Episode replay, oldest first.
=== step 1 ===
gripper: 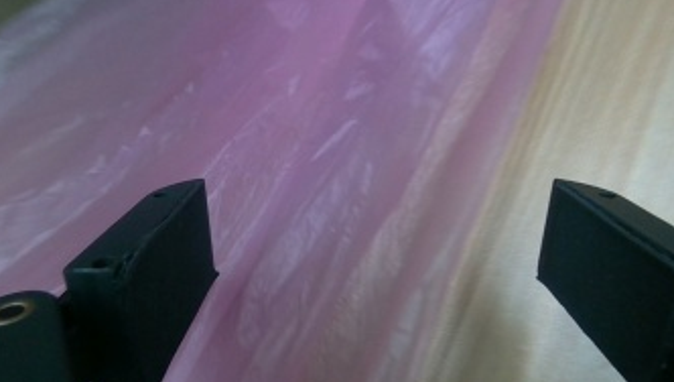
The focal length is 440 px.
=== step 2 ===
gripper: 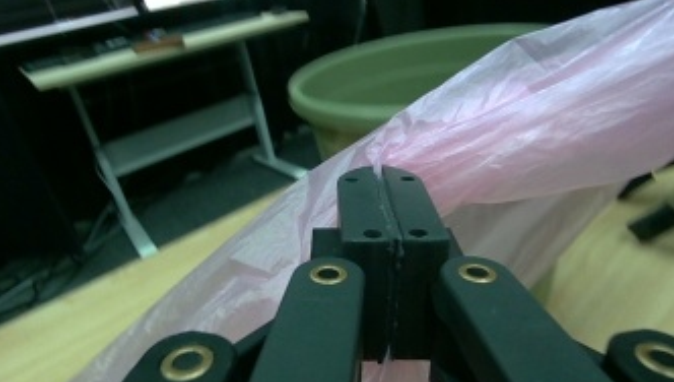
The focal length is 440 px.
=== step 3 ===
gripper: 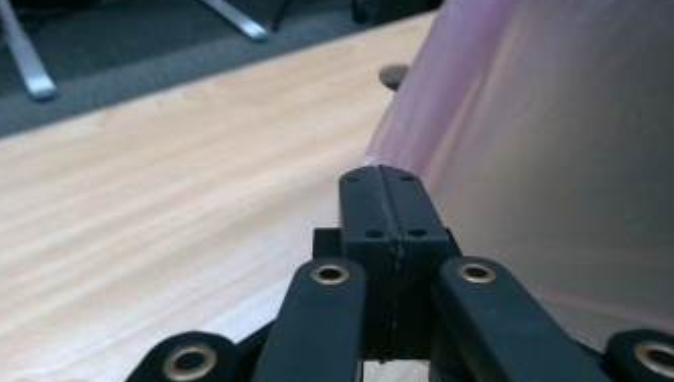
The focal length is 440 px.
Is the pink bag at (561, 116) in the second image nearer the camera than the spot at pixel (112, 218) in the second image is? Yep.
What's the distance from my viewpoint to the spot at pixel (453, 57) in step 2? 16 inches.
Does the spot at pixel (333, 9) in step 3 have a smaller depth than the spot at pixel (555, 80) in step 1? Nope.
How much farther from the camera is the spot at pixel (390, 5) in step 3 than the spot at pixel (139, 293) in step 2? 43 inches.
